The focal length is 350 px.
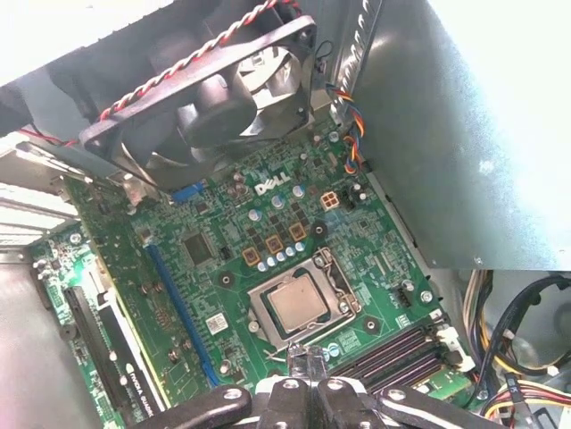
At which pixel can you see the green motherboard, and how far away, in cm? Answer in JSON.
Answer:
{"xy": [214, 269], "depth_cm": 25.5}

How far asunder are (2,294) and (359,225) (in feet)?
0.803

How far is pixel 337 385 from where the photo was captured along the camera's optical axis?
10.1 cm

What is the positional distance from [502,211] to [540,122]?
0.042m

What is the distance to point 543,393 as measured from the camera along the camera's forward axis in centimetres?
20.0

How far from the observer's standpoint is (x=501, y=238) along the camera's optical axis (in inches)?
6.11

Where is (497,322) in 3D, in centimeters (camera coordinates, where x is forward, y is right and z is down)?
(25.5, 15.5, 7.5)

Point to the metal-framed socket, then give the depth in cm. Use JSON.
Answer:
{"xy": [344, 305], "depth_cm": 24.7}

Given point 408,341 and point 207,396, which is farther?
point 408,341

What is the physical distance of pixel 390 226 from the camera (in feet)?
0.843

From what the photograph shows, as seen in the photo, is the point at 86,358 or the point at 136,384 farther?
the point at 86,358

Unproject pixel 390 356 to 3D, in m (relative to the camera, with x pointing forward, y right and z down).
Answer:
(0.238, 0.071, 0.093)

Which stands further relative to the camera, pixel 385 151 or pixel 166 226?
pixel 166 226

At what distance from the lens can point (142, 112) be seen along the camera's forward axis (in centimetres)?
12.1

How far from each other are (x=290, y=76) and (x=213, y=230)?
12.5 centimetres

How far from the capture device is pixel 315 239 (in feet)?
0.840

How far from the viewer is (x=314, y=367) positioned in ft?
0.398

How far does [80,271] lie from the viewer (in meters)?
0.256

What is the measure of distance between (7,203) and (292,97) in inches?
6.58

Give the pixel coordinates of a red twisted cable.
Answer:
(196, 55)
